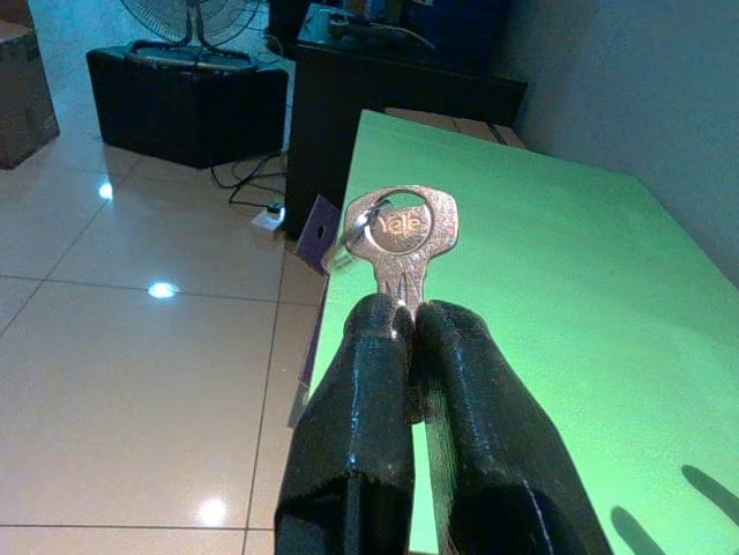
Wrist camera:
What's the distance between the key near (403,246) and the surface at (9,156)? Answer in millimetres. 1509
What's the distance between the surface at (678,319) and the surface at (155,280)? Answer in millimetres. 986
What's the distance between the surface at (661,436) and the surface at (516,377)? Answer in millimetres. 338
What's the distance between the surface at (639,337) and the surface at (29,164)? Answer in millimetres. 1520
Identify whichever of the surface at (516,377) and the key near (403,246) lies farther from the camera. key near (403,246)
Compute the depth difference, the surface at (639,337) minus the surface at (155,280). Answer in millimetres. -618
